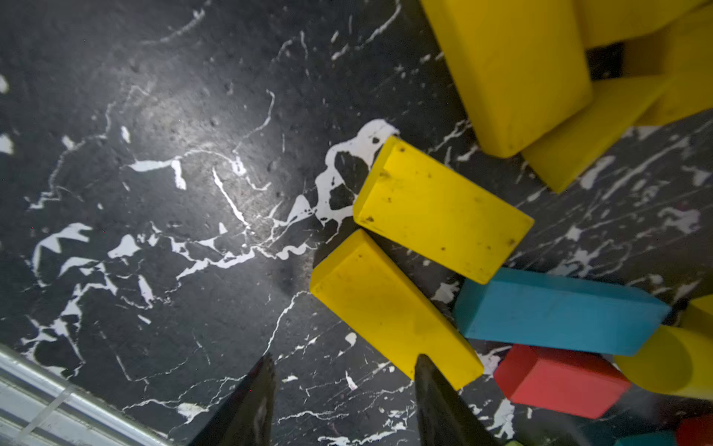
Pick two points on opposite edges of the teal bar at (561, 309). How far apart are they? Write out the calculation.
Physical span ≈ 3.1 cm
Edge pixels: (557, 348), (565, 277)
Span in pixels = √((565 − 557)² + (348 − 277)²) = 71 px
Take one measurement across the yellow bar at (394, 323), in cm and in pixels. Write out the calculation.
Physical span ≈ 3.1 cm
Edge pixels: (372, 345), (424, 296)
Span in pixels = √((424 − 372)² + (345 − 296)²) = 71 px
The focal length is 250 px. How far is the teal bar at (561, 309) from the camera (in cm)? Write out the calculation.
Depth = focal length × physical span ÷ span in pixels = 250 × 3.1 ÷ 71 = 10.9 cm
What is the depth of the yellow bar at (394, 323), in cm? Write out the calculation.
Depth = focal length × physical span ÷ span in pixels = 250 × 3.1 ÷ 71 = 10.9 cm
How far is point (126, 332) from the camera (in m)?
0.121
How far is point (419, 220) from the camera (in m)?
0.089
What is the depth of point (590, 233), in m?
0.112
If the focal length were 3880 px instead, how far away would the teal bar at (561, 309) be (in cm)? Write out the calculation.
Depth = focal length × physical span ÷ span in pixels = 3880 × 3.1 ÷ 71 = 169.4 cm
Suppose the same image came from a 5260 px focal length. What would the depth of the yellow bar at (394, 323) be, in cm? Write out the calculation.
Depth = focal length × physical span ÷ span in pixels = 5260 × 3.1 ÷ 71 = 229.7 cm
